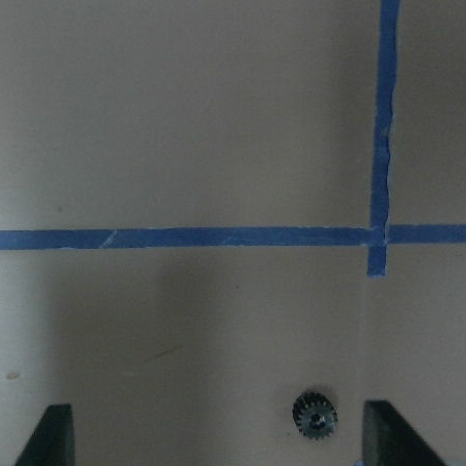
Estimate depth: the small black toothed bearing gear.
255 mm
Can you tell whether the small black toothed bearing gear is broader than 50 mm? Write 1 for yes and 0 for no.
0
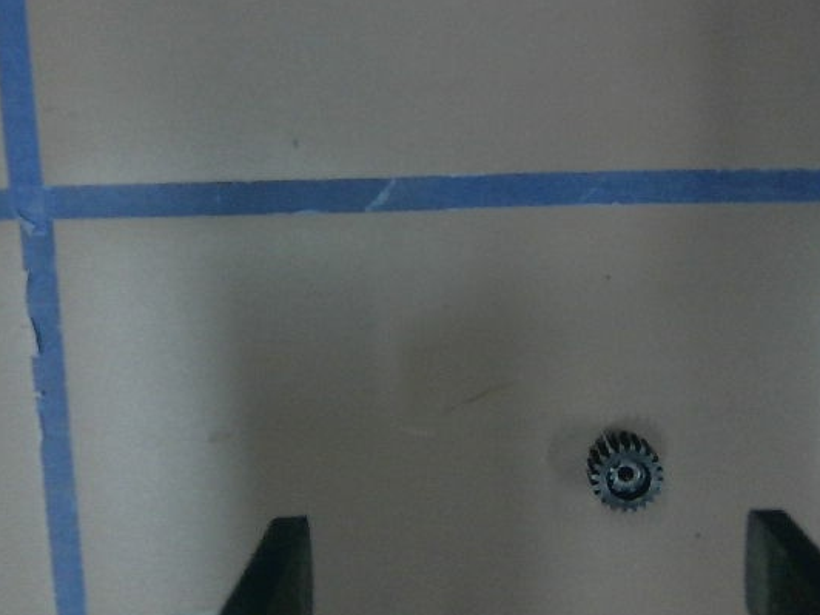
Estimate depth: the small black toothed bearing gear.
217 mm
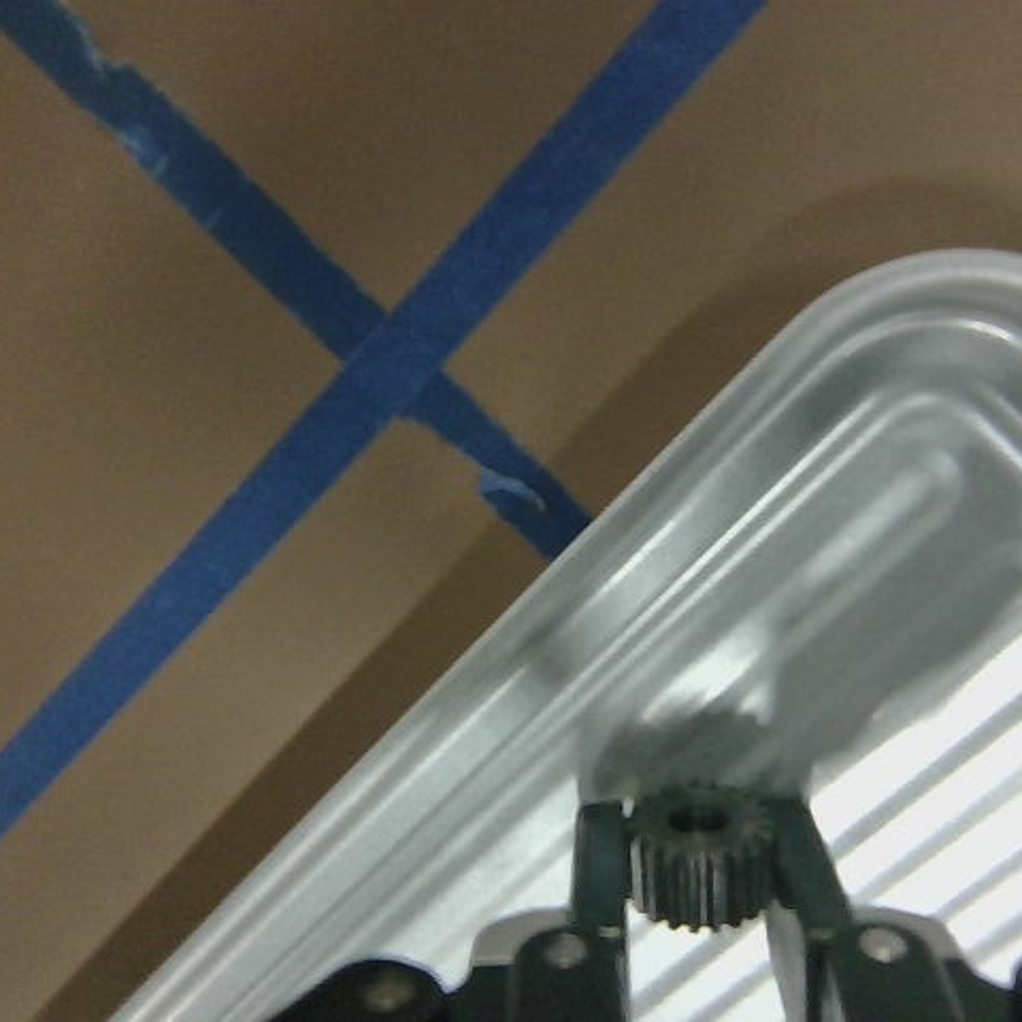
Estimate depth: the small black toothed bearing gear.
139 mm
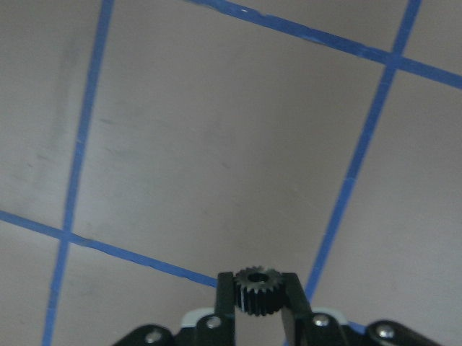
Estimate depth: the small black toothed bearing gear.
139 mm
